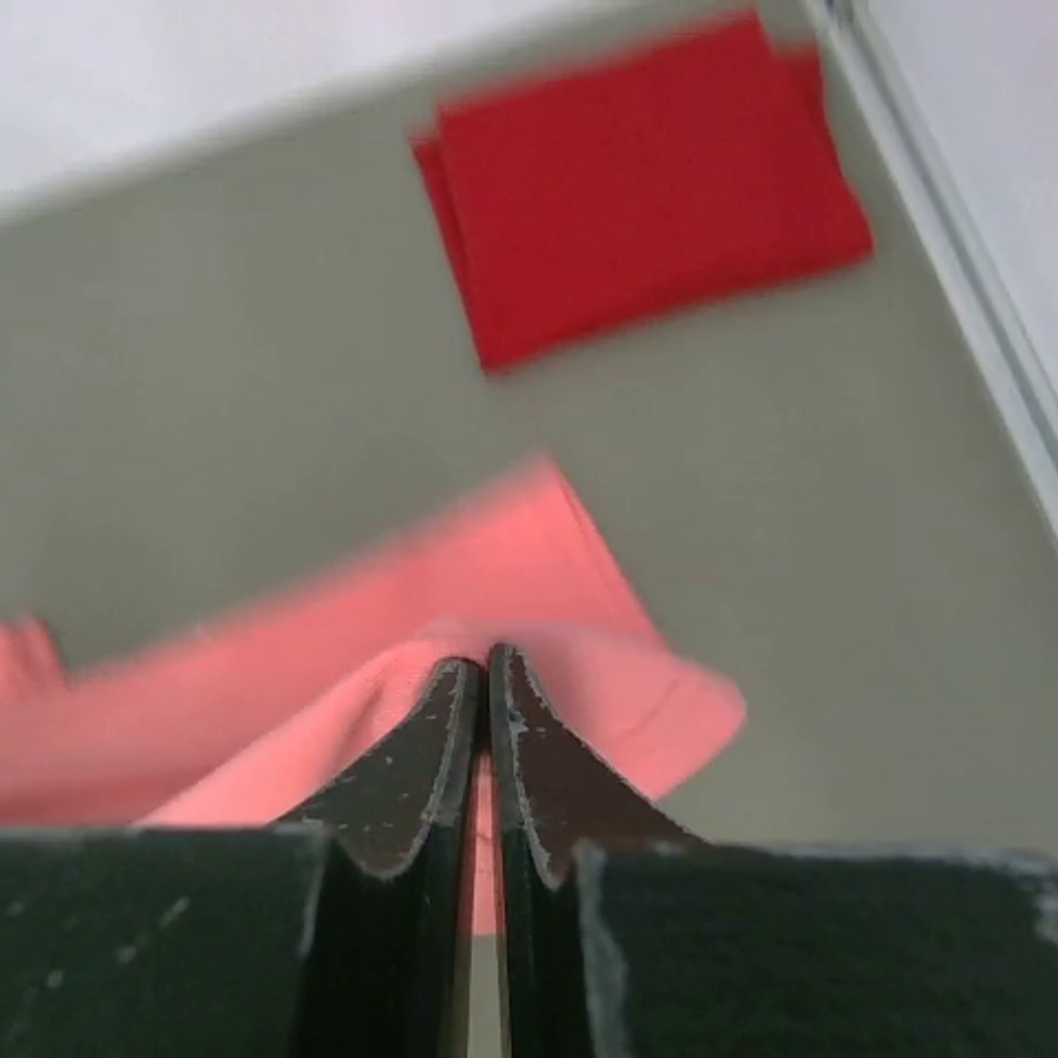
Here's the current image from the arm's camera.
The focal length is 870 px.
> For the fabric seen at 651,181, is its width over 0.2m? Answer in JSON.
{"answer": true}
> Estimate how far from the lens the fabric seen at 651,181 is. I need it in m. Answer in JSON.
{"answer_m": 0.575}
